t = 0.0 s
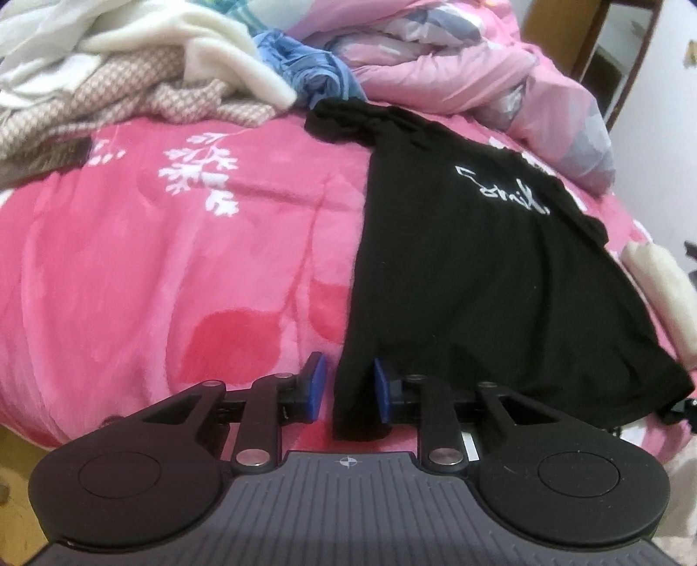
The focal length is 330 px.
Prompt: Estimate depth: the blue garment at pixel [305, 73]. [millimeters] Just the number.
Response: 380

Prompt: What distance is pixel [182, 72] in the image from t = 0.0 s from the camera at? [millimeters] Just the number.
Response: 304

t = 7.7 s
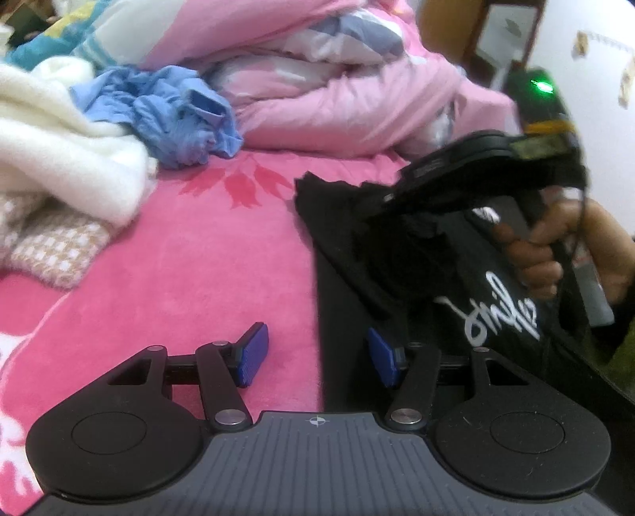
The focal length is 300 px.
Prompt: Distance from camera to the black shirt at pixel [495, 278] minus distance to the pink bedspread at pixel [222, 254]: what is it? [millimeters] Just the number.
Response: 83

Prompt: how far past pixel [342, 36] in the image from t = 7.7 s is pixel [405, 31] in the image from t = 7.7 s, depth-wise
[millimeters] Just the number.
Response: 194

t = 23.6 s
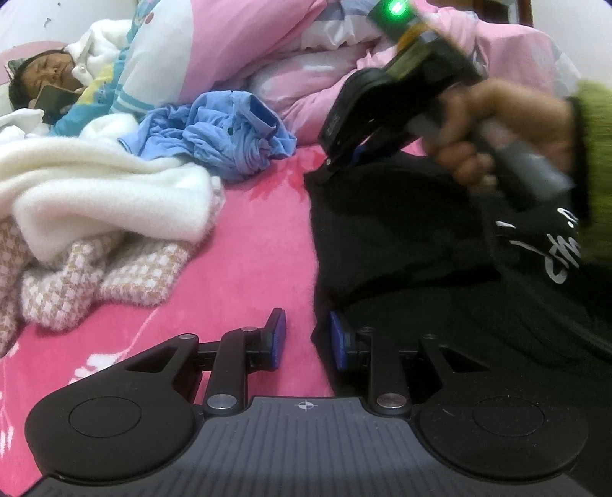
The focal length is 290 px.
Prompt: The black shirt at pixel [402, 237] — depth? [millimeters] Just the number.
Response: 188

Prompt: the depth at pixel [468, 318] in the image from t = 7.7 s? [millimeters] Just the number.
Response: 224

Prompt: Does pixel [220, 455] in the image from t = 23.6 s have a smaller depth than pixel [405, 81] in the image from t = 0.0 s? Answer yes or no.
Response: Yes

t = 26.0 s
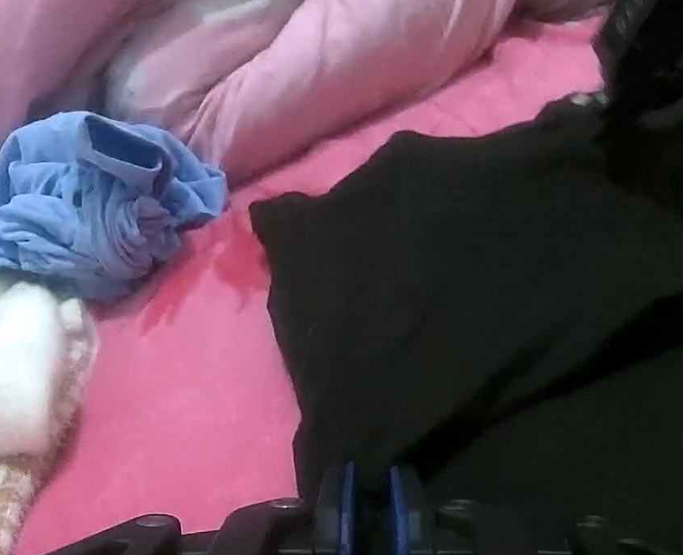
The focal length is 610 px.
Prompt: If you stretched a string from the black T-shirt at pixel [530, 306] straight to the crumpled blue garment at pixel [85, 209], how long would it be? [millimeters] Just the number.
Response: 236

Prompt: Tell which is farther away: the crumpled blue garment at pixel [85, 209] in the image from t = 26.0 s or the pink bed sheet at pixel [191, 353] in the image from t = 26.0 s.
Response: crumpled blue garment

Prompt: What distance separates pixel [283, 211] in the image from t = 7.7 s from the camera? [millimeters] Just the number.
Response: 284

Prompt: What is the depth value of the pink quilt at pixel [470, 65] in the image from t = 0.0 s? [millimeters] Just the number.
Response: 552

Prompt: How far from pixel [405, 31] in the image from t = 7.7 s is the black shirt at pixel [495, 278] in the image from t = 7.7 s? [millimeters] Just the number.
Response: 639

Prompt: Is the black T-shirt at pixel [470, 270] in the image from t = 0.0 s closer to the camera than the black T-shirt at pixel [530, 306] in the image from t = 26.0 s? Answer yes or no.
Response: No

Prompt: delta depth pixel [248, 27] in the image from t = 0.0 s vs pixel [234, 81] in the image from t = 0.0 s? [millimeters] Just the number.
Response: 102

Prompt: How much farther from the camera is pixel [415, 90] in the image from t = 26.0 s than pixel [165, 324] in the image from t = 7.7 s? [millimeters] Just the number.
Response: 287

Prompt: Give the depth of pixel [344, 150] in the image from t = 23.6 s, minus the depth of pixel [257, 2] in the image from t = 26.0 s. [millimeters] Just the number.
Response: -195

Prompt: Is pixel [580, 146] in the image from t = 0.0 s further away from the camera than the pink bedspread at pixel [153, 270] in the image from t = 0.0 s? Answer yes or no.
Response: Yes

